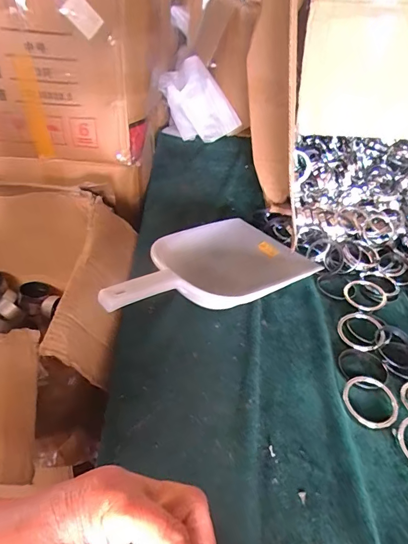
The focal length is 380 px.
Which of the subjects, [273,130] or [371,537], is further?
[273,130]

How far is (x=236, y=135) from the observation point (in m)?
1.236

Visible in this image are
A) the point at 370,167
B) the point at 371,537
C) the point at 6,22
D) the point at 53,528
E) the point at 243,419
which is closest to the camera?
the point at 53,528

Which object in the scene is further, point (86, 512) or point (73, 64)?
point (73, 64)

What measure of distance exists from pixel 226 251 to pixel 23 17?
0.528 m

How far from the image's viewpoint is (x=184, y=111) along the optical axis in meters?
1.190

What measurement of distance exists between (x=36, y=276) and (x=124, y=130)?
0.408 m

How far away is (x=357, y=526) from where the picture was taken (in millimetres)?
377

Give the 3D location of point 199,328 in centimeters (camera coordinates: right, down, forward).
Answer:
(-0.6, 8.5, 57.1)

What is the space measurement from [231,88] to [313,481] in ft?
3.760

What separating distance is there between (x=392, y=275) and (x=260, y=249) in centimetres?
25.2

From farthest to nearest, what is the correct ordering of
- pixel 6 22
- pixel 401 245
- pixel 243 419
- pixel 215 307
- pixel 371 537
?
pixel 401 245
pixel 6 22
pixel 215 307
pixel 243 419
pixel 371 537

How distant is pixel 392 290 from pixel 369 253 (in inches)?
3.49

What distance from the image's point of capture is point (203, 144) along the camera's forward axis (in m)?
1.203

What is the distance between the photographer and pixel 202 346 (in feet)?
1.801

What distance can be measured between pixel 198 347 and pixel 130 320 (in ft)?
0.365

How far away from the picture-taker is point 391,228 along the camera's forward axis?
782mm

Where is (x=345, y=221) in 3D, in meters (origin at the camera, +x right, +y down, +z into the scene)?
(0.298, -0.108, 0.808)

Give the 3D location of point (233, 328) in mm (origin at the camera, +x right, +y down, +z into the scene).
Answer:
(45, 87, 582)

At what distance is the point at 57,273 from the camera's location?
3.000ft

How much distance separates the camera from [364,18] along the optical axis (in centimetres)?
68.5

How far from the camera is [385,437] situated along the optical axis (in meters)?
0.463

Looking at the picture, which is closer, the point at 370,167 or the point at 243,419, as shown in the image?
the point at 243,419
